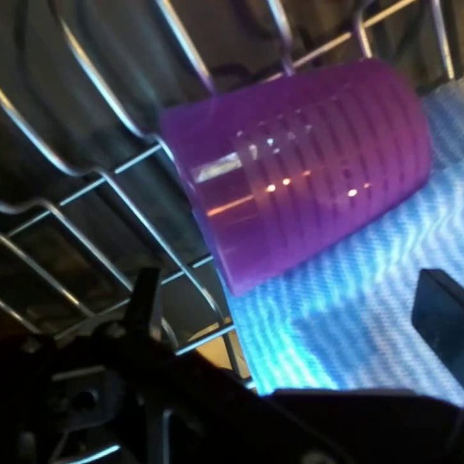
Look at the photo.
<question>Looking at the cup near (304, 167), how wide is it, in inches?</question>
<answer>Roughly 2.5 inches.</answer>
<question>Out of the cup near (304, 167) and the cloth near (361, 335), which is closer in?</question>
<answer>The cup, I think.</answer>
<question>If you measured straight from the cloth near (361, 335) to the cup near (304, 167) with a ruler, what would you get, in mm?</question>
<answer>It comes to 73 millimetres.</answer>
